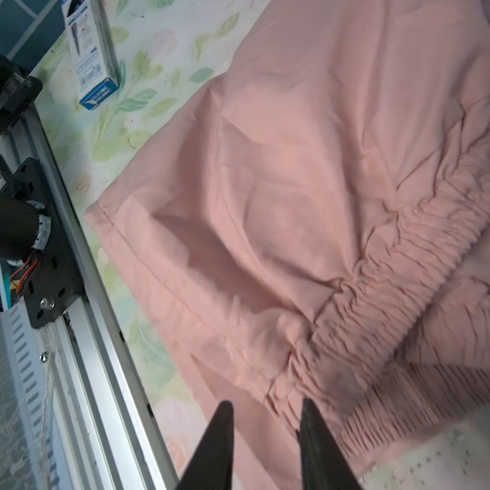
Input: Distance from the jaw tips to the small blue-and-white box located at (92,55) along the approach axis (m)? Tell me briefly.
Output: About 0.329 meters, forward only.
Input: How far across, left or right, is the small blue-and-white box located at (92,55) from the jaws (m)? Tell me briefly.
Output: Should be 0.195 meters left.
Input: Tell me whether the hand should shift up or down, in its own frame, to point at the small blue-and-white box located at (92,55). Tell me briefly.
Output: Move up.
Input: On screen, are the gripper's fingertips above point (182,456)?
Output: Yes.
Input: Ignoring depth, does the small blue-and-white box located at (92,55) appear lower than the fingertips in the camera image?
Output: No.
